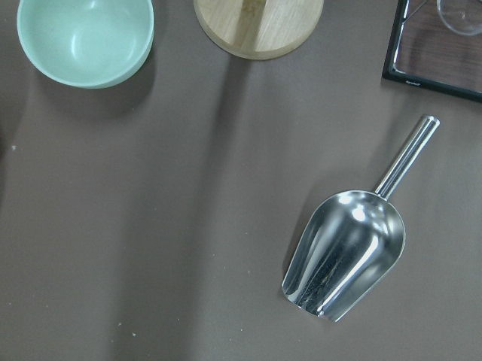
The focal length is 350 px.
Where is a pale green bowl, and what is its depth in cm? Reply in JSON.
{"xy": [84, 43], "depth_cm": 39.1}
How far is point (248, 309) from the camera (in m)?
0.386
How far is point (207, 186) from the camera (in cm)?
39.3
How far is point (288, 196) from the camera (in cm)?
39.5
